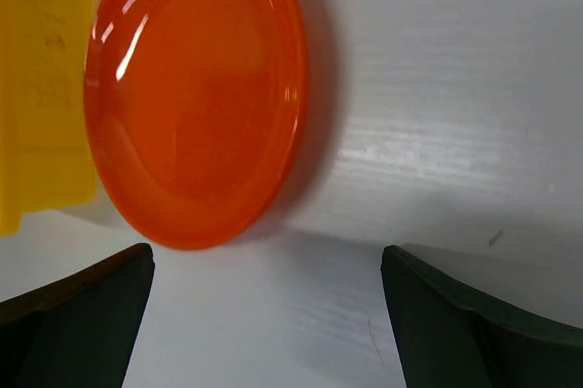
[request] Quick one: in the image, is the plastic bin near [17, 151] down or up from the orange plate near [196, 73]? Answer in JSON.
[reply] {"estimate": "down"}
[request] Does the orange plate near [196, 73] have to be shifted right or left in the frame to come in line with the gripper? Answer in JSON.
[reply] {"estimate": "right"}
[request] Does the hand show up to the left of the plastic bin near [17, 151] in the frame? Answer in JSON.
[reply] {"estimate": false}
